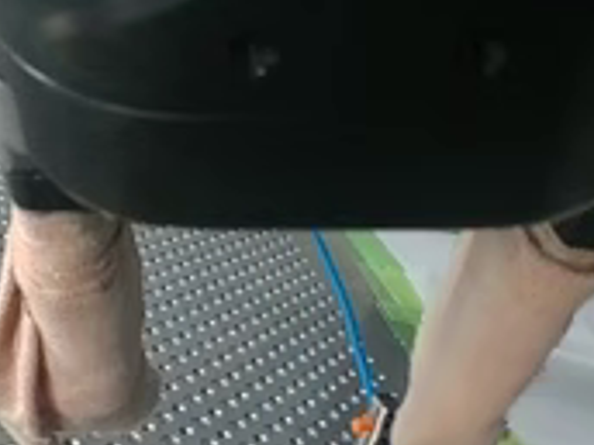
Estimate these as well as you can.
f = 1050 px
Input: How far back from the lens is point column 181, row 263? Reply in plain English.
Output: Somewhere near 0.695 m.
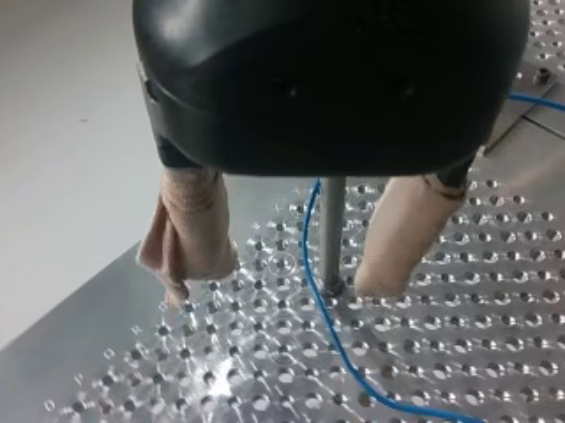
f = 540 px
Input: How far back from the lens is point column 530, row 224? Reply in plain English.
Output: Somewhere near 0.345 m.
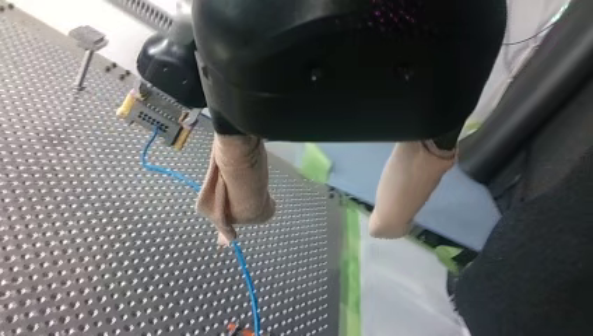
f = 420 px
Input: How far back from the lens is point column 325, row 144? Reply in plain English.
Output: Somewhere near 1.109 m.
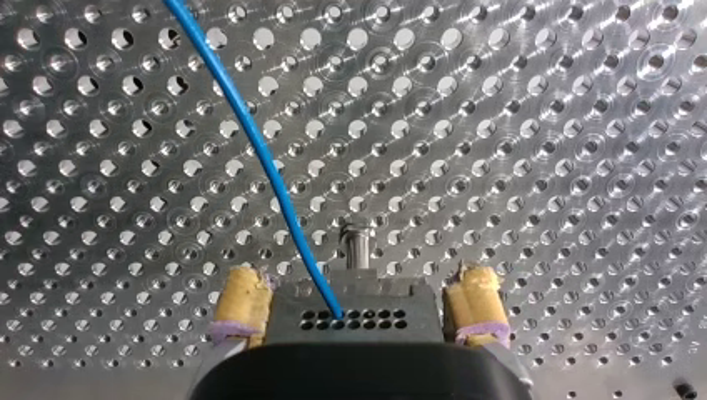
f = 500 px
Input: How far back from the lens is point column 179, row 284? Reply in plain English.
Output: Somewhere near 0.275 m.
